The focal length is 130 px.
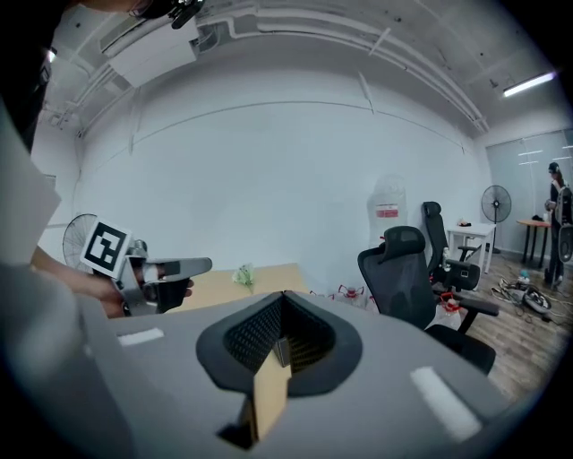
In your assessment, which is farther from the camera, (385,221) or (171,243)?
(171,243)

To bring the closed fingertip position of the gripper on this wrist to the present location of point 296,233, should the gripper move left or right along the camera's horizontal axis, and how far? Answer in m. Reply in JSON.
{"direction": "right", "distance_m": 0.119}

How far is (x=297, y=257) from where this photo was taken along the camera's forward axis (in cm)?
105.7

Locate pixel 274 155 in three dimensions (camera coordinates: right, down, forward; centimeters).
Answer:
(-6.2, -54.9, 98.8)

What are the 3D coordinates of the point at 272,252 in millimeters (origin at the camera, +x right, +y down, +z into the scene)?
(-76, 207, 1046)

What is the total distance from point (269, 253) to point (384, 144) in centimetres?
147.3

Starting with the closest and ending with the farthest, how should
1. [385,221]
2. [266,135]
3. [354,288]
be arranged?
[385,221] → [266,135] → [354,288]

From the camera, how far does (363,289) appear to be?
912 mm

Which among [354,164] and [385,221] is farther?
[354,164]

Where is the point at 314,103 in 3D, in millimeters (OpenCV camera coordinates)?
(291, -1100, 958)

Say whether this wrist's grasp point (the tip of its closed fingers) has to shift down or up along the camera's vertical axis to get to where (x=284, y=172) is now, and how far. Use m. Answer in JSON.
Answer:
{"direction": "up", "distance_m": 0.463}

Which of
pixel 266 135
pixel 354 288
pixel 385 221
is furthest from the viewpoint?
pixel 354 288

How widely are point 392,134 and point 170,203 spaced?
2.238 m

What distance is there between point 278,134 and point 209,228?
940 millimetres

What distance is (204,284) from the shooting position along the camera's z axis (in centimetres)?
80.0

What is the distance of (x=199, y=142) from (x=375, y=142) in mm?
1588

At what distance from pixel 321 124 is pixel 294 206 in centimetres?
76.6

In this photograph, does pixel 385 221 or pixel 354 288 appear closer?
pixel 385 221

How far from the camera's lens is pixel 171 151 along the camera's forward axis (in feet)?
3.084

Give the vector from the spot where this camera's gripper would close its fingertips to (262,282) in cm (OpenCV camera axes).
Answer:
(-11.3, 29.5, 68.3)

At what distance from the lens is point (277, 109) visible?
954mm

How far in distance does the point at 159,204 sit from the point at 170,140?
0.617m

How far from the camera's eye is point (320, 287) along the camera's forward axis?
1.085 metres

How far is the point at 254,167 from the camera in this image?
0.990m

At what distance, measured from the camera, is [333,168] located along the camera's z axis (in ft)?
3.323

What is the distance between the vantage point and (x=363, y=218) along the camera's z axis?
1056mm

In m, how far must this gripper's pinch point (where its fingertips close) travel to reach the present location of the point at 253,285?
0.741
